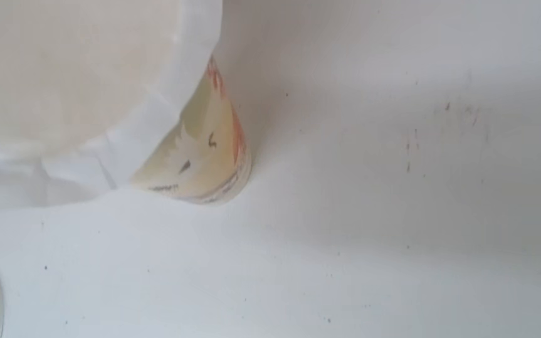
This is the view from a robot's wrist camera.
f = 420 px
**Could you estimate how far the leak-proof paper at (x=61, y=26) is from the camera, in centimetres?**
13.5 centimetres

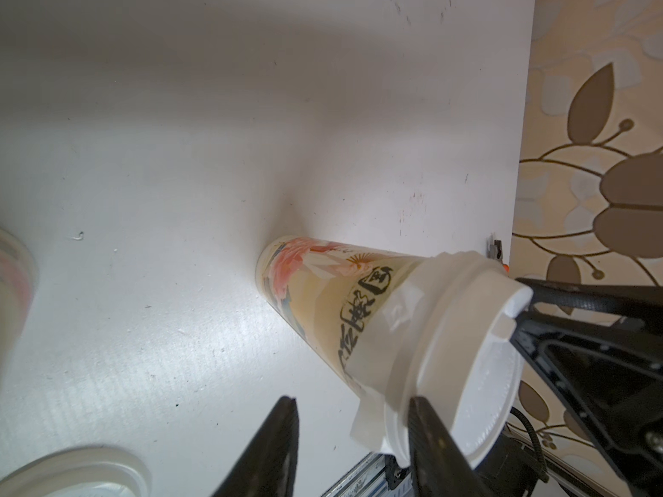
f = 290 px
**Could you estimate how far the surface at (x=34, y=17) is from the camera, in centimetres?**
15.1 centimetres

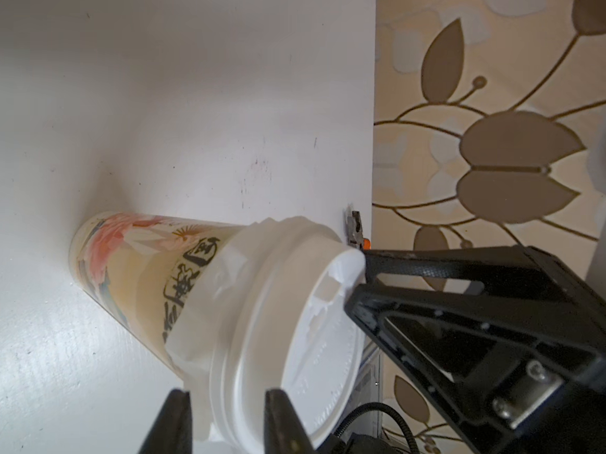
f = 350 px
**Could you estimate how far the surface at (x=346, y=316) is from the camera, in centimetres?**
16.2 centimetres

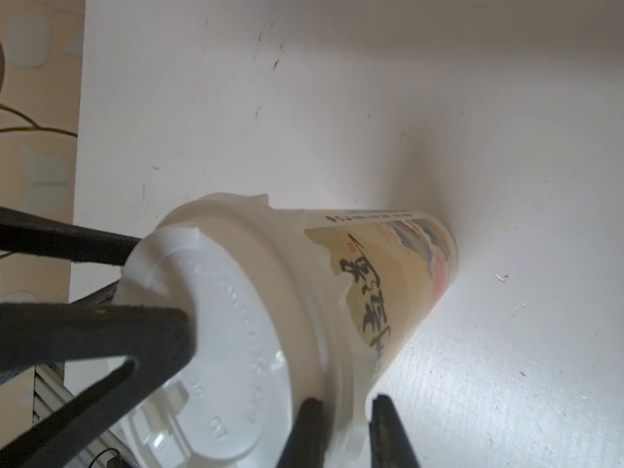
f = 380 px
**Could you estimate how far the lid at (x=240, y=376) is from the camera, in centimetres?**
11.5 centimetres

